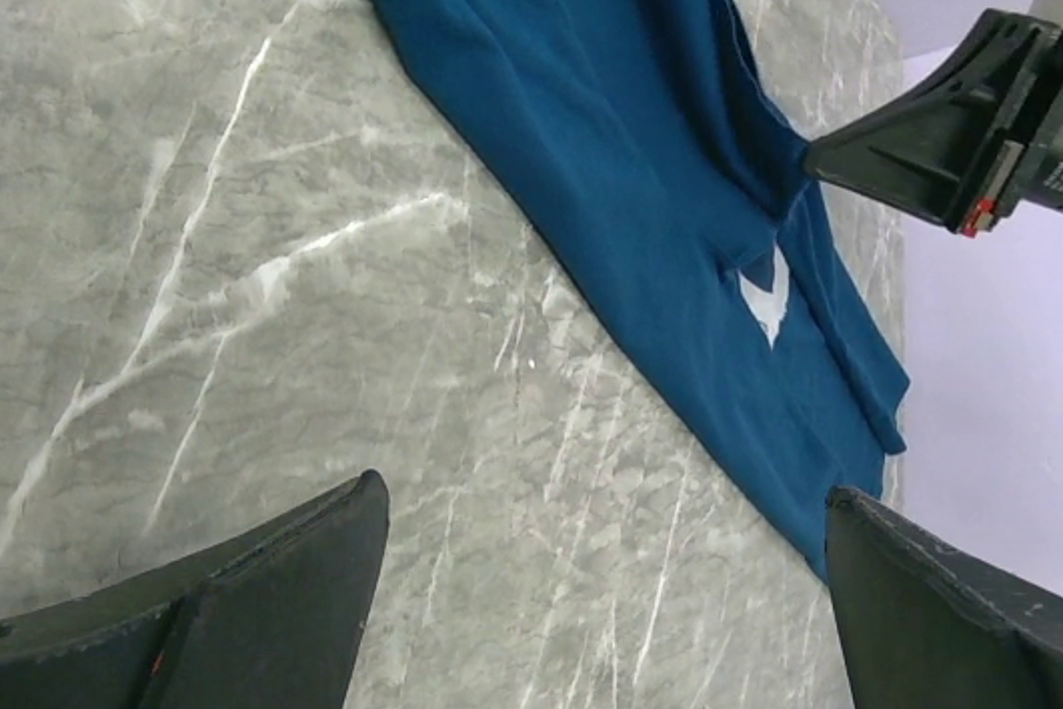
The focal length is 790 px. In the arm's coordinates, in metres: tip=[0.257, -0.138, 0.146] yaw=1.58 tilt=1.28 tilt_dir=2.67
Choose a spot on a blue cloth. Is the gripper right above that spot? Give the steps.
Blue cloth: pixel (581, 49)
Spot straight below the gripper: (218, 496)
Gap right in the picture ≈ 0.132 m
Gap up in the picture ≈ 0.199 m
Picture right, in the arm's axes = (cos(yaw), sin(yaw)) = (cos(1.58), sin(1.58)) = (-0.009, 1.000)
Picture up, in the arm's axes = (-sin(yaw), cos(yaw)) = (-1.000, -0.009)
Move = gap right · picture right + gap up · picture up = 0.132 · (-0.009, 1.000) + 0.199 · (-1.000, -0.009) = (-0.200, 0.130) m
New position = tip + move = (0.257, -0.138) + (-0.200, 0.130) = (0.057, -0.008) m
Length of the move = √((-0.200)² + 0.130²) = 0.239 m
Lined up (within 0.02 m)? 0.239 ≥ 0.02, so no
